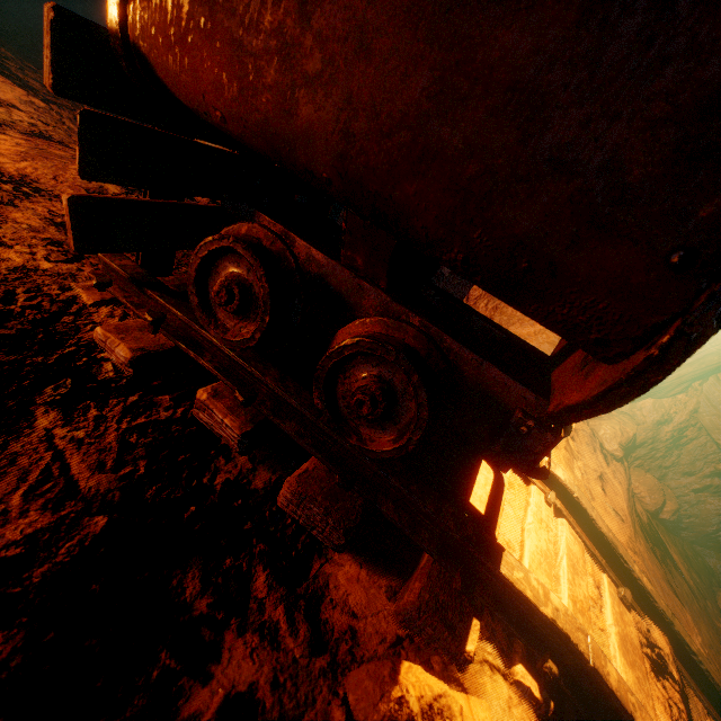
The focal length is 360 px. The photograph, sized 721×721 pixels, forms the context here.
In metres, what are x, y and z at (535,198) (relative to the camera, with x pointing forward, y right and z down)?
(0.60, 0.29, -0.27)

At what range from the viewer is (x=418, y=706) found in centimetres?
63

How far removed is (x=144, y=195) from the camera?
1364 millimetres

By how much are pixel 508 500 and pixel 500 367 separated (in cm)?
71

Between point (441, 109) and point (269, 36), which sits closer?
point (441, 109)

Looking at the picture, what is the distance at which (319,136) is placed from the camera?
0.76 meters

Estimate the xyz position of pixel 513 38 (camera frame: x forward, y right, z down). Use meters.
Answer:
(0.56, 0.24, -0.50)

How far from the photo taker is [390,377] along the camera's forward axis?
3.22ft

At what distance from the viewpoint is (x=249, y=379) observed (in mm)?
1188

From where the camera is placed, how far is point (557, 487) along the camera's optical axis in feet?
5.04

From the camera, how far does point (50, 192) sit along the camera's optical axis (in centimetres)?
190

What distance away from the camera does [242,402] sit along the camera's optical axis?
109 centimetres

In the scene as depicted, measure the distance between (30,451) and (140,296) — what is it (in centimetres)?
65

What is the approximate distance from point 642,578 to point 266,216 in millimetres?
2038

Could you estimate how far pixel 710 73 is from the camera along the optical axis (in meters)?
0.48

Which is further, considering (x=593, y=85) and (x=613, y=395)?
(x=613, y=395)

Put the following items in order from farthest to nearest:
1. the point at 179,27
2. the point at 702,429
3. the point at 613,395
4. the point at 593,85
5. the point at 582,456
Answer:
the point at 702,429
the point at 582,456
the point at 179,27
the point at 613,395
the point at 593,85

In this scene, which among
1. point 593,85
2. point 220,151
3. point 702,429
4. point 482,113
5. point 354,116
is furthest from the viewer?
point 702,429

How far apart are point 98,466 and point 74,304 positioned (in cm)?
64

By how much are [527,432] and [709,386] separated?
2732 millimetres

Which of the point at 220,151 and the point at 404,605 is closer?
the point at 404,605

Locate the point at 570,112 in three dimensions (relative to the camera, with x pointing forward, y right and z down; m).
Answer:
(0.55, 0.32, -0.38)

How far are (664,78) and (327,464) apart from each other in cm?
104
